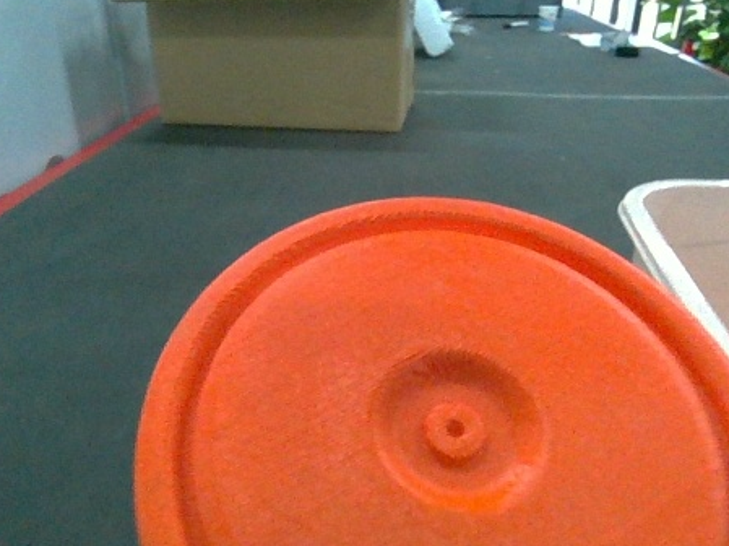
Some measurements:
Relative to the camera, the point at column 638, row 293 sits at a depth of 7.1 cm.
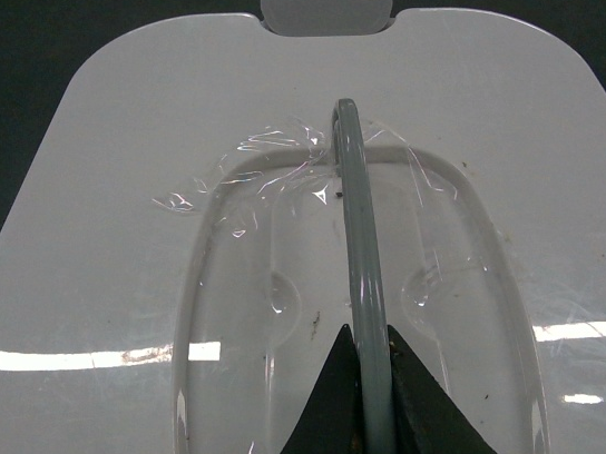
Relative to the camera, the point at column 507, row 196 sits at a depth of 15.1 cm.
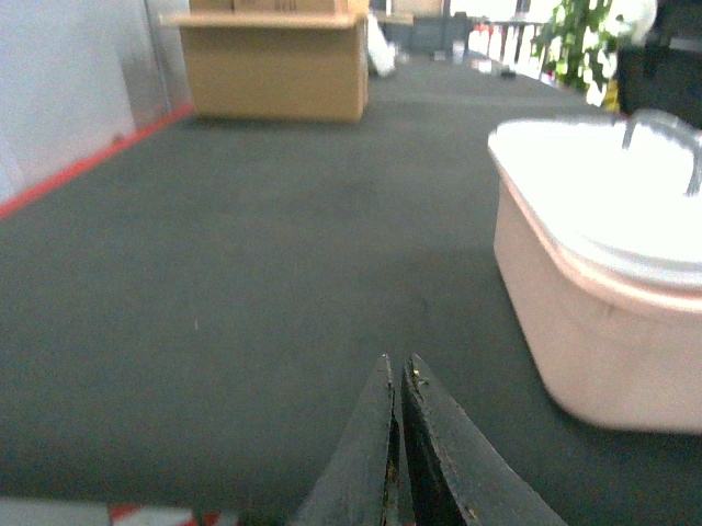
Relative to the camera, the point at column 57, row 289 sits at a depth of 50.3 cm.
